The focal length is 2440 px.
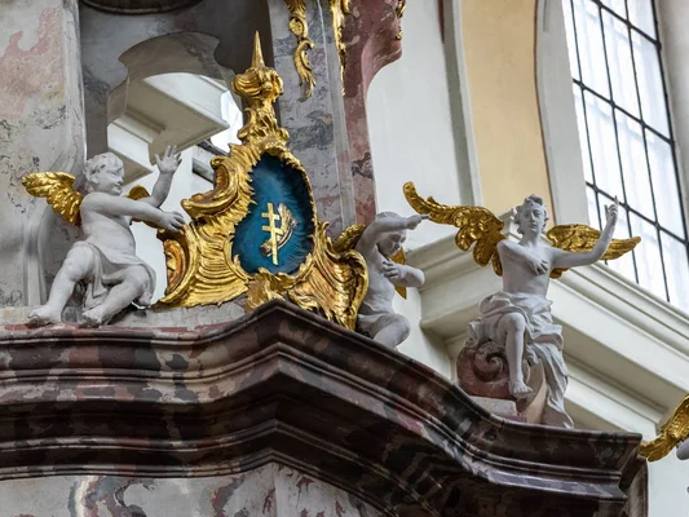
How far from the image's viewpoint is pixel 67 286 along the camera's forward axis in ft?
32.5

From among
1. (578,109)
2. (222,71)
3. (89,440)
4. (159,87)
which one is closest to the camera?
(89,440)

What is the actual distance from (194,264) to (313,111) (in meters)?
1.28

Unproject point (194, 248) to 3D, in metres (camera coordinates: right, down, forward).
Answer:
(-0.63, -0.04, 10.31)

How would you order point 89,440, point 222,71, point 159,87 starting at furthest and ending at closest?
point 159,87 → point 222,71 → point 89,440

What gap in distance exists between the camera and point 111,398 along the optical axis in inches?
365

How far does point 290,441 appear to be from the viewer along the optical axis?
9.49m

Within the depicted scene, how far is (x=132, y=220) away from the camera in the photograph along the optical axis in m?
10.4

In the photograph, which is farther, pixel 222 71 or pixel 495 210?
pixel 495 210

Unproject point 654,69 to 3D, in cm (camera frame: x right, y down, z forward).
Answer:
(247, -151, 1942)

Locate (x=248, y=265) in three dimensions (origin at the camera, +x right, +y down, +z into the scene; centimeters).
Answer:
(-41, 3, 1037)

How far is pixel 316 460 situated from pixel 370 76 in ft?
10.5

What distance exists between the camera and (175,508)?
30.7ft

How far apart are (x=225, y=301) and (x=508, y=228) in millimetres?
5074

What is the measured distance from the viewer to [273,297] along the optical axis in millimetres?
9891

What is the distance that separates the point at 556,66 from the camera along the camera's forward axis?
59.0 ft

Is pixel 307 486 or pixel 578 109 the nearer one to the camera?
pixel 307 486

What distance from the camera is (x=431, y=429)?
9.80 metres

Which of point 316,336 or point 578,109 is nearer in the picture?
point 316,336

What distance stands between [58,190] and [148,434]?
1.42 m

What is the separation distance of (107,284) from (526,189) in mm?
7446

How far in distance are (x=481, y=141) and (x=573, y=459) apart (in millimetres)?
6770

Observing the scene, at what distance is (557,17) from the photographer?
1814 cm
